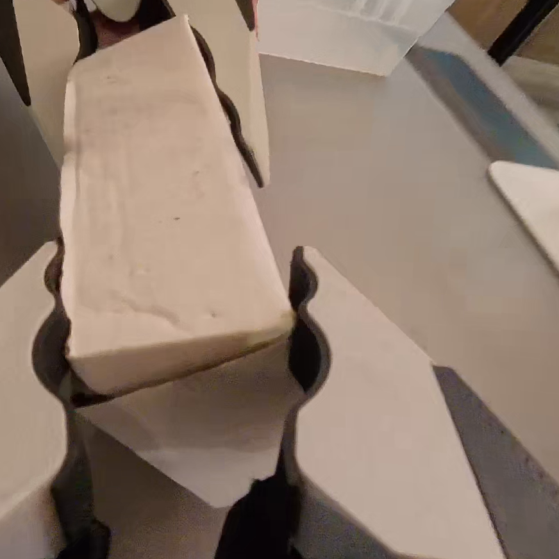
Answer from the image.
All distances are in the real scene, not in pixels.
Point column 327, row 381 and point column 267, row 505 are 13.5 cm apart.
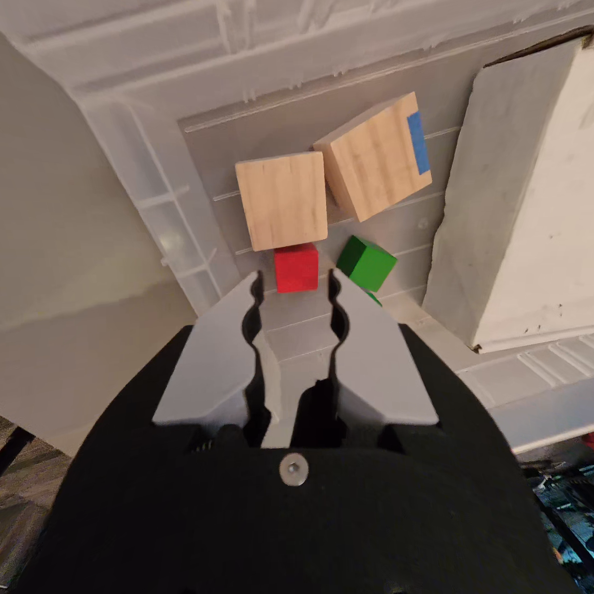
The green cube at column 366, row 262 and the red cube at column 296, row 268 are 4.3 cm apart.
